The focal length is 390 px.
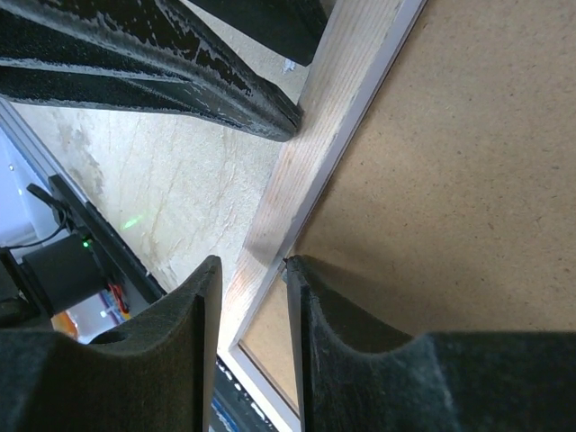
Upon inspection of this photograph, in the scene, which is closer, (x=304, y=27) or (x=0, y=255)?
(x=304, y=27)

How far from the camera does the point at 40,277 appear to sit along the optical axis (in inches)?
12.50

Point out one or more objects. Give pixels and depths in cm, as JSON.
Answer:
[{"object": "wood rail", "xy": [328, 117], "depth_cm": 10.2}, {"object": "board", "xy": [499, 180], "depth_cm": 9.0}]

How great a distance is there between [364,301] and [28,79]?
0.119m

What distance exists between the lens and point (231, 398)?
296 millimetres

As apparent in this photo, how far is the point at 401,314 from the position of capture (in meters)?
0.126

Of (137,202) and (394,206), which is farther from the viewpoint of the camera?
(137,202)

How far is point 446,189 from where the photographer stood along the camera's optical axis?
0.099 m

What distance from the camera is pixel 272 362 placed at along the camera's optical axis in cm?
20.6

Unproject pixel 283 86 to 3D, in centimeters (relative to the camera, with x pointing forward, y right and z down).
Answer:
(13.3, -0.2, -4.4)

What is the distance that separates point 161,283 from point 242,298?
0.154 meters

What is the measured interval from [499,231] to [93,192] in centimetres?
33.4

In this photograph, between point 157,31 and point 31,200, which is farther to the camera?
point 31,200

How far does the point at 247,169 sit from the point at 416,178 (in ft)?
0.273

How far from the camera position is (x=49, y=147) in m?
0.382

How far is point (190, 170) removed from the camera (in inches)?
7.93

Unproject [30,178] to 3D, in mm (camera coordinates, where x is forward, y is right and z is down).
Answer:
(477, -332, -48)

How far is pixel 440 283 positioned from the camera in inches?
4.38
